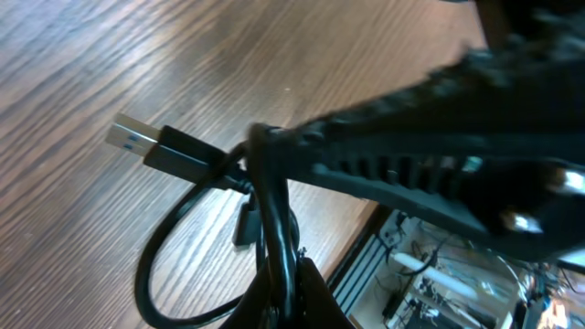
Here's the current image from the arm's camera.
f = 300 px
What's the 3D distance the point at 238,270 to the point at 34,149, in millimeters? Return JSON. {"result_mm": 199}
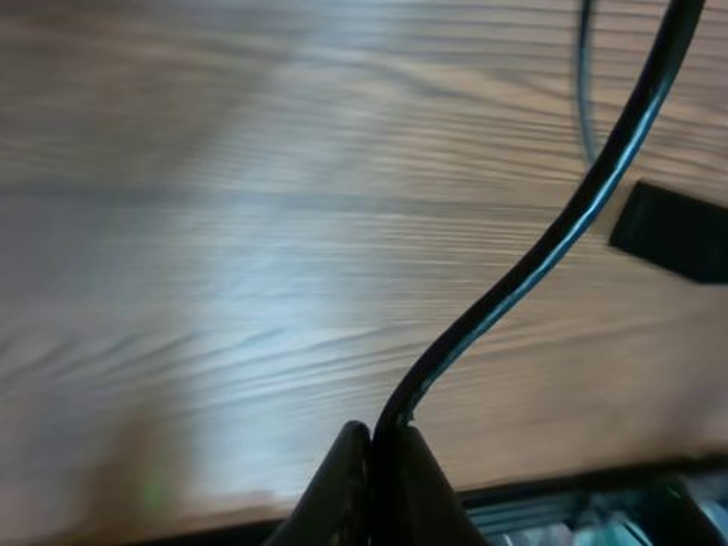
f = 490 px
What's the 3D distance the point at 52,360 to the point at 90,451, in millimeters? Return JSON. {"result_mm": 80}
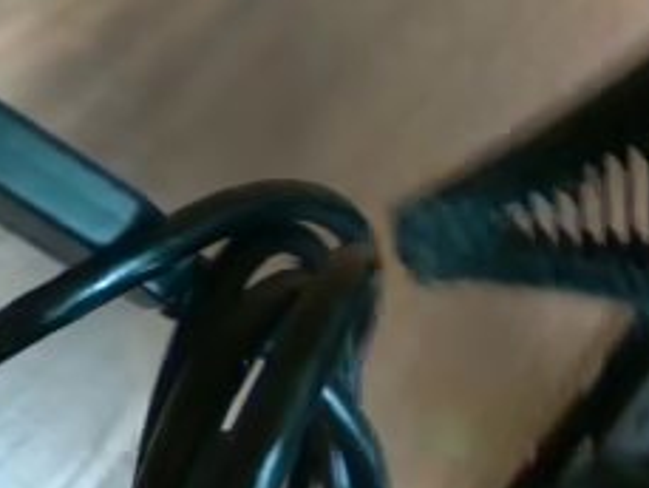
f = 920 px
What's the 3D distance the point at 545,9 to the point at 480,114, in millimeters? Return JSON. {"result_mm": 61}
